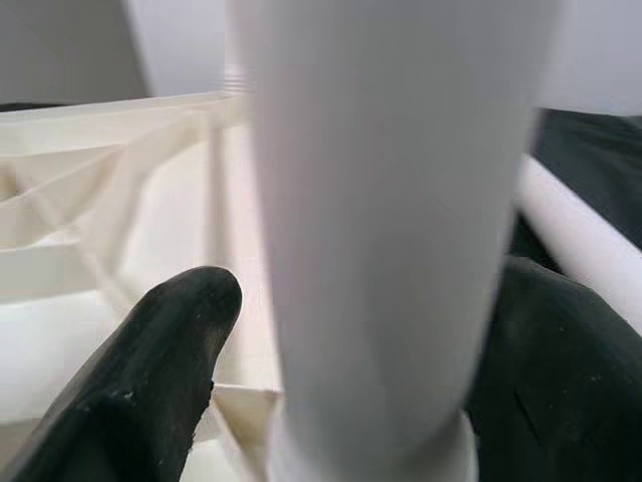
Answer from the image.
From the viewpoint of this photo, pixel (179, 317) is 2.7 inches away.
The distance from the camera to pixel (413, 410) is 2.5 inches.
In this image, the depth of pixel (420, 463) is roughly 2.6 inches.
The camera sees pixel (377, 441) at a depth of 2.5 inches.
